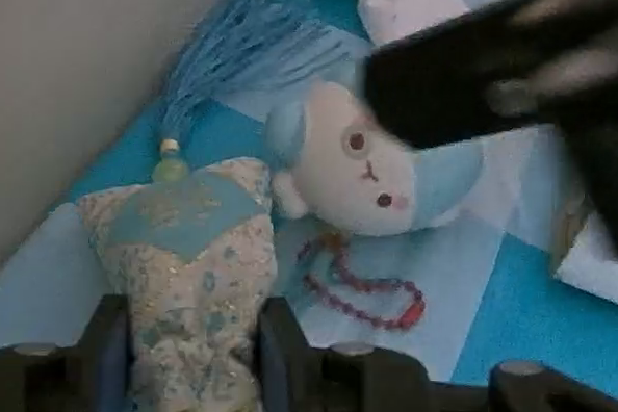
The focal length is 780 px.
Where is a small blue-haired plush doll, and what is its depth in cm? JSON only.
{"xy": [340, 171], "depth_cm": 18.2}
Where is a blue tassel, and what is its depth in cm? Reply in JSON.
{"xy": [254, 35], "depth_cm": 25.5}
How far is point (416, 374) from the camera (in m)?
0.096
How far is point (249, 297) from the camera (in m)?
0.145
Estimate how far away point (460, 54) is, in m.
0.106
